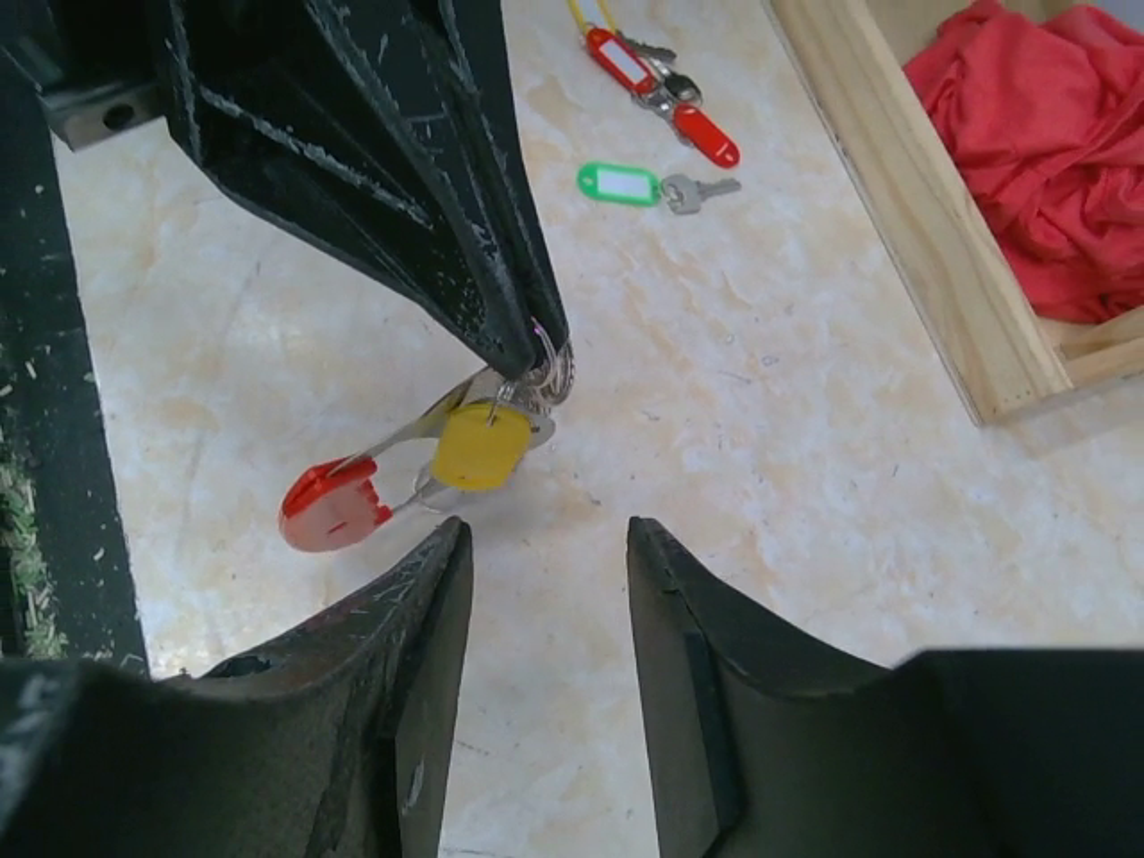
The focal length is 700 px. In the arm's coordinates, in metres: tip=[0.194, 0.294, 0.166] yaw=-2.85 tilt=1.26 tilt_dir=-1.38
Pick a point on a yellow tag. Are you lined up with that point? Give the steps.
Yellow tag: pixel (478, 456)
Going straight down, the gripper lands at: (444, 613)
Offset right in the image ≈ -0.013 m (measured in the arm's xy plane; from this camera angle, the point appears right of the landing spot)
Offset up in the image ≈ 0.023 m
Image right, in the arm's axes = (cos(yaw), sin(yaw)) = (cos(-2.85), sin(-2.85)) = (-0.958, -0.287)
Image up, in the arm's axes = (-sin(yaw), cos(yaw)) = (0.287, -0.958)
Move = offset right · image right + offset up · image up = -0.013 · (-0.958, -0.287) + 0.023 · (0.287, -0.958) = (0.019, -0.018) m
Target = tip + move = (0.194, 0.294) + (0.019, -0.018) = (0.213, 0.276) m
Length of the move = √(0.019² + (-0.018)²) = 0.026 m
Lined up (within 0.02 m)? 0.026 ≥ 0.02, so no
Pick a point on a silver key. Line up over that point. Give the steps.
Silver key: pixel (685, 195)
Going straight down, the gripper lands at: (444, 613)
Offset right in the image ≈ 0.119 m
Offset up in the image ≈ 0.235 m
Image right, in the arm's axes = (cos(yaw), sin(yaw)) = (cos(-2.85), sin(-2.85)) = (-0.958, -0.287)
Image up, in the arm's axes = (-sin(yaw), cos(yaw)) = (0.287, -0.958)
Move = offset right · image right + offset up · image up = 0.119 · (-0.958, -0.287) + 0.235 · (0.287, -0.958) = (-0.047, -0.259) m
Target = tip + move = (0.194, 0.294) + (-0.047, -0.259) = (0.147, 0.035) m
Length of the move = √((-0.047)² + (-0.259)²) = 0.263 m
Lined up to begin with (within 0.02 m)? 0.263 ≥ 0.02, so no
